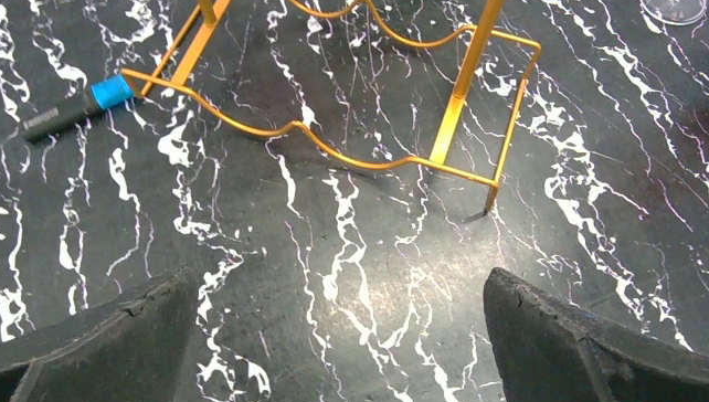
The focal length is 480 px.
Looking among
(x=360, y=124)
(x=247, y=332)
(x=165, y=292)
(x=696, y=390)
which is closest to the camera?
(x=696, y=390)

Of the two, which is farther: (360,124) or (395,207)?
(360,124)

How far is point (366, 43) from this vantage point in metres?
0.48

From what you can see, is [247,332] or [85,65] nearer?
[247,332]

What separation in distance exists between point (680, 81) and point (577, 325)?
1.611ft

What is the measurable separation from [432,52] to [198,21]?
241mm

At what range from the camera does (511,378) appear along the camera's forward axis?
0.12 meters

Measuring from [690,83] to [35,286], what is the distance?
2.064 ft

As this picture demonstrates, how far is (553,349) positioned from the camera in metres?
0.10

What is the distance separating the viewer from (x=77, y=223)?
407mm

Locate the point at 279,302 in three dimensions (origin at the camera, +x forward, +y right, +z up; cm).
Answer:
(38.4, -6.0, -8.2)

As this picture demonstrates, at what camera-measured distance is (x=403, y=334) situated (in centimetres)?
37.7

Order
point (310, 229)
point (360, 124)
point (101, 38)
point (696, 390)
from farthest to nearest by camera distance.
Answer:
point (101, 38), point (360, 124), point (310, 229), point (696, 390)

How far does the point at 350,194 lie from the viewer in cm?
42.1

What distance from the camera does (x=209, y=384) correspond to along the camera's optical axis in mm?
359

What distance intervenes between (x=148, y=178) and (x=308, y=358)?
21.4 centimetres

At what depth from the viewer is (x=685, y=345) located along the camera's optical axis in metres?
0.38

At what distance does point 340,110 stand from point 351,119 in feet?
0.05

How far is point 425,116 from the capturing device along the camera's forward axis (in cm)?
45.4

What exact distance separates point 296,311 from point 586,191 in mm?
275

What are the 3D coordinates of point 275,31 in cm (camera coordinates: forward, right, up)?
(49.0, -8.0, 17.2)

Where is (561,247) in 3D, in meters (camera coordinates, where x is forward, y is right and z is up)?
(0.407, 0.176, -0.040)

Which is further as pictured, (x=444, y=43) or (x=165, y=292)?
(x=444, y=43)
